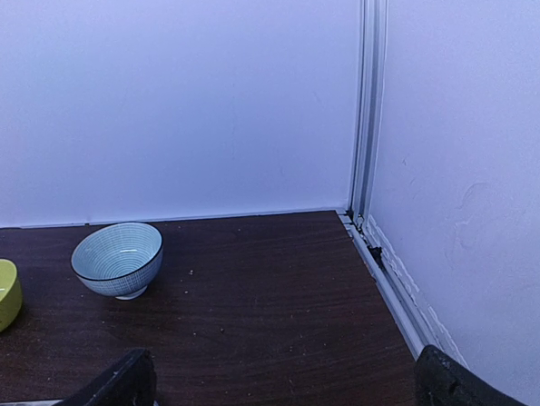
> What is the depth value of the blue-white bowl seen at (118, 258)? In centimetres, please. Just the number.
35.0
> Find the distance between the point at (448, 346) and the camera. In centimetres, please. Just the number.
27.4
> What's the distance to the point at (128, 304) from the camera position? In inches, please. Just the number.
12.4
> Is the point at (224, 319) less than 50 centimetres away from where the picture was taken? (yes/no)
Yes
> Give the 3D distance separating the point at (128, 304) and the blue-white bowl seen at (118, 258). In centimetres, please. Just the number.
6.5
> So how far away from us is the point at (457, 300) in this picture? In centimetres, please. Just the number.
27.2
